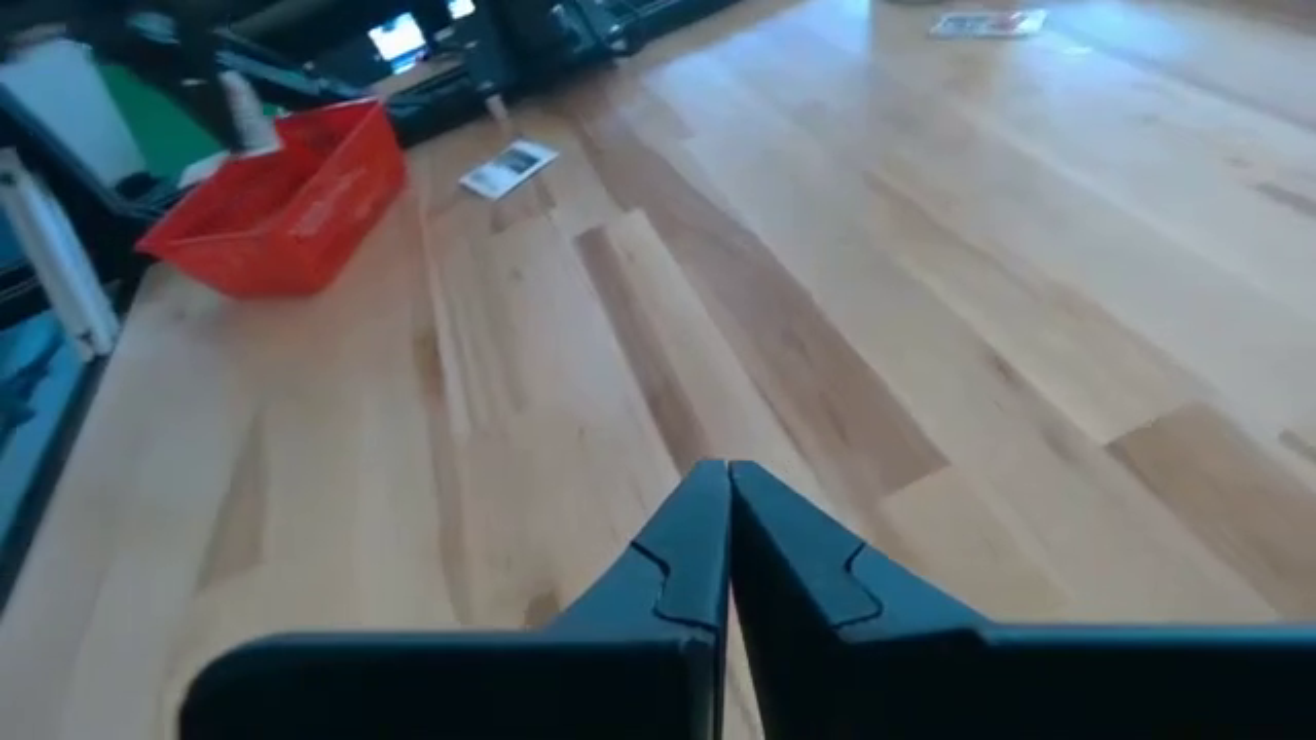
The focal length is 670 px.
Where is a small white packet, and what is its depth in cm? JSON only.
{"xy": [527, 155], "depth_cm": 47.2}
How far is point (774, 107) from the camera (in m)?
0.424
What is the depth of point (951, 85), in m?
0.386
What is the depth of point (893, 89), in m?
0.400
